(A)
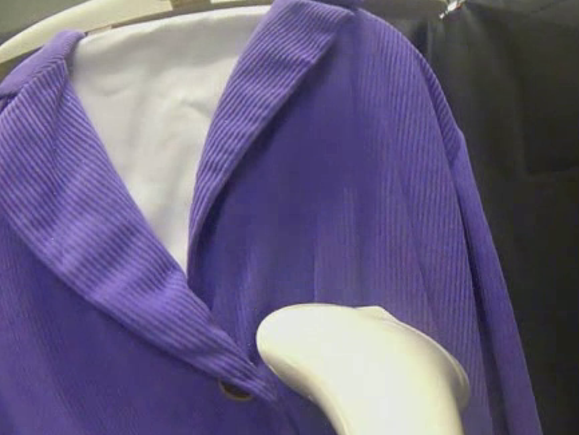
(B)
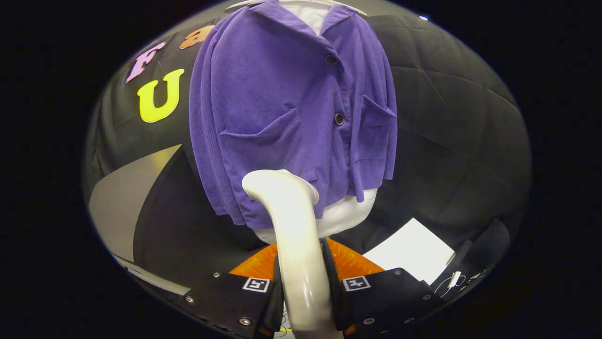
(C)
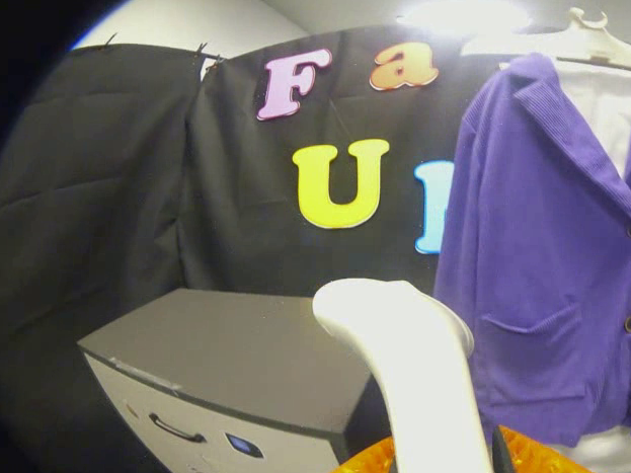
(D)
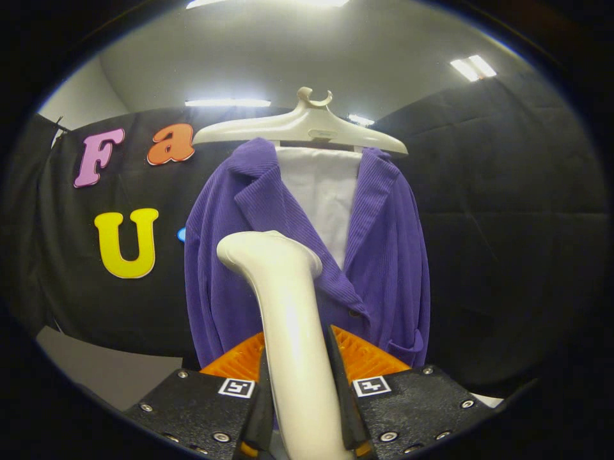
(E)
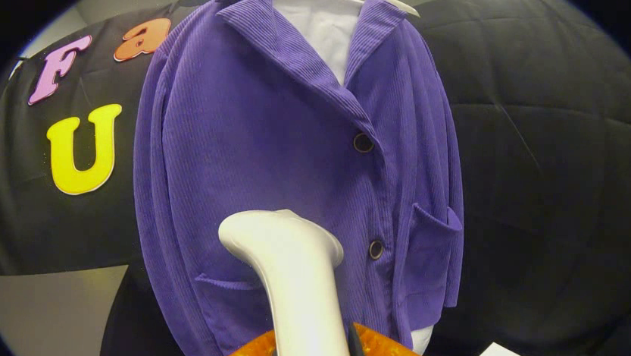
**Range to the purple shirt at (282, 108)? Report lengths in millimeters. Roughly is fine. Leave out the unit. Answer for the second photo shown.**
224

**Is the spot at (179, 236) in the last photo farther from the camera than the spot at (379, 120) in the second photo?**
no

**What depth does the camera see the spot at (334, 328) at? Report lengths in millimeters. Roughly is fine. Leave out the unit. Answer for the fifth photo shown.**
96

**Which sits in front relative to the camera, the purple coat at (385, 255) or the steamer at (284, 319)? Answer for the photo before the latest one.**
steamer

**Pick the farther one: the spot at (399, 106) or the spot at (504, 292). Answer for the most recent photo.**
spot at (504, 292)

